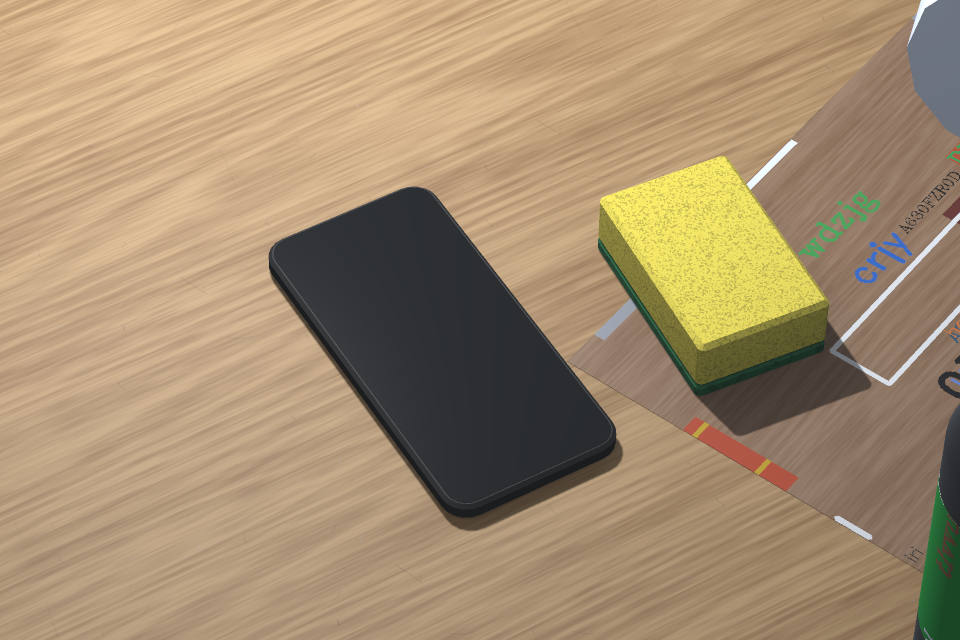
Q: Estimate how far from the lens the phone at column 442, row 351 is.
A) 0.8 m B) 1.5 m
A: B) 1.5 m
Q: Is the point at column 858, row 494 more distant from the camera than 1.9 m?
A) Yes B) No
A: B) No
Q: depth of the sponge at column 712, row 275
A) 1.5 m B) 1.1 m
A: A) 1.5 m
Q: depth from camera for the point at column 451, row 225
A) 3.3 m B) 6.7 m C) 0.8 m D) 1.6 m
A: D) 1.6 m
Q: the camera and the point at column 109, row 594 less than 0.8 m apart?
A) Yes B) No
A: B) No
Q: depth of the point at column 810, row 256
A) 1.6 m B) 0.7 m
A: A) 1.6 m
